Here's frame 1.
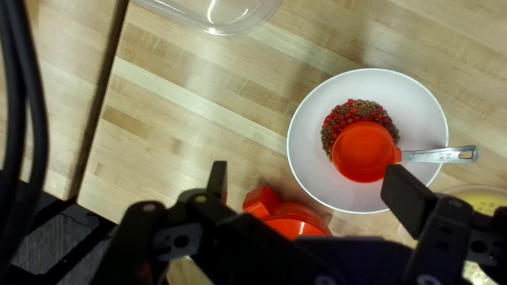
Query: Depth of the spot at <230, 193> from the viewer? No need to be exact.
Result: Approx. 463 mm
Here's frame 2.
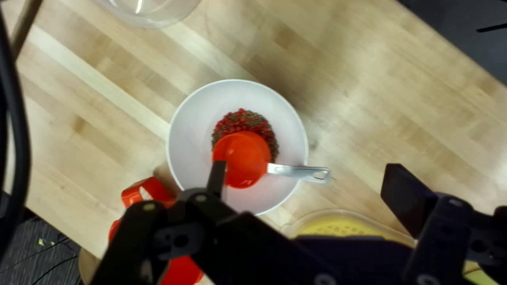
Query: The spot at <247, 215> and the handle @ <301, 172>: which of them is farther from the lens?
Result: The handle @ <301, 172>
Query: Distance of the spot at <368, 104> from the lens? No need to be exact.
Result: Approx. 393 mm
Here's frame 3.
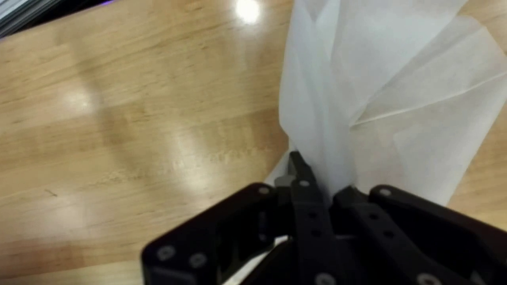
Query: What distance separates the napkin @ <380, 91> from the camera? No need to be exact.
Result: Approx. 169 mm
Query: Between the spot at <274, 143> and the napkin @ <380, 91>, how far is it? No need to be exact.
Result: Approx. 68 mm
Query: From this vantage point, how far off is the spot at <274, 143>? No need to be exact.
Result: Approx. 180 mm
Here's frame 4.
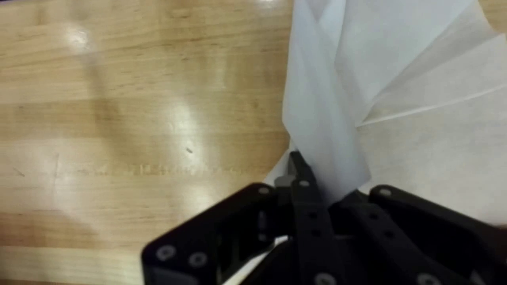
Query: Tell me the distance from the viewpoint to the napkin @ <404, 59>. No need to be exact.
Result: Approx. 165 mm
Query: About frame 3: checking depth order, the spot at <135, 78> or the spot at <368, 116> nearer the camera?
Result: The spot at <368, 116>
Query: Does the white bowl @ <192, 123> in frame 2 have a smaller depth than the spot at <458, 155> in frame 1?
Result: No
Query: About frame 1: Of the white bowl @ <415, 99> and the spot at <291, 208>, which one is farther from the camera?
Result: The spot at <291, 208>
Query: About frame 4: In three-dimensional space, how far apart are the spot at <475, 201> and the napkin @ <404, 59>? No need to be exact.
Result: Approx. 88 mm
